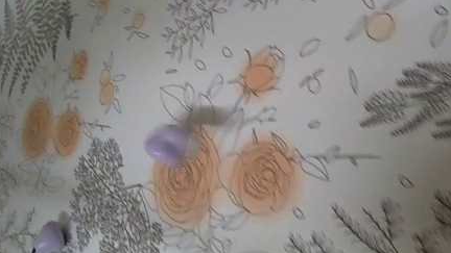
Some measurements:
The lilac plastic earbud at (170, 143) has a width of 2 centimeters.
